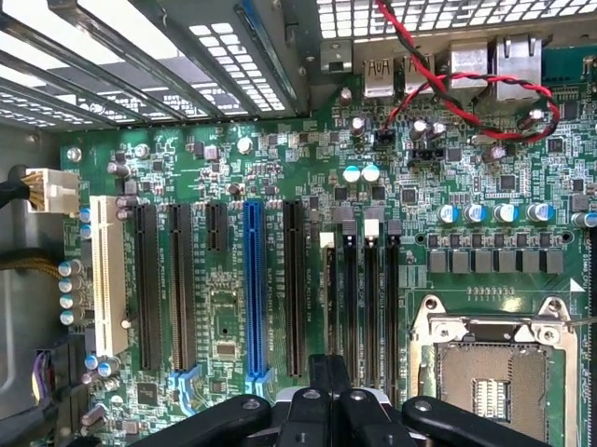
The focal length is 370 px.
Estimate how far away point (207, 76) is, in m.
0.136
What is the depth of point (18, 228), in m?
0.194
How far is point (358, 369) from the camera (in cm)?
18.8
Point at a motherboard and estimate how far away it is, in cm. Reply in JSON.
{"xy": [249, 247], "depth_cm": 18.6}
